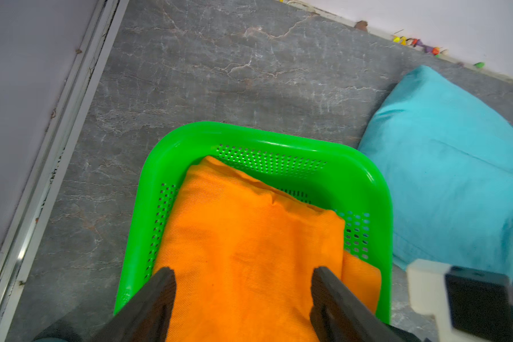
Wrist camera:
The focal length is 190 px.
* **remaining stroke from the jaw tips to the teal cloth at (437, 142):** 216 millimeters
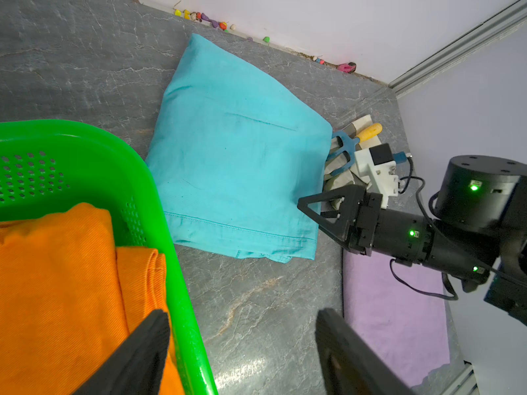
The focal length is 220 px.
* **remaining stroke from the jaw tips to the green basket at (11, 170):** 100 millimeters
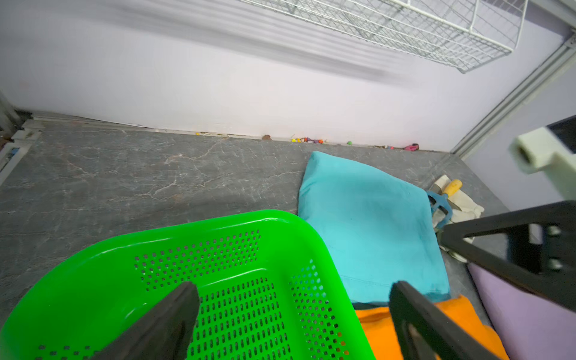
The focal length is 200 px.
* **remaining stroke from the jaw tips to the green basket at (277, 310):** 104 millimeters
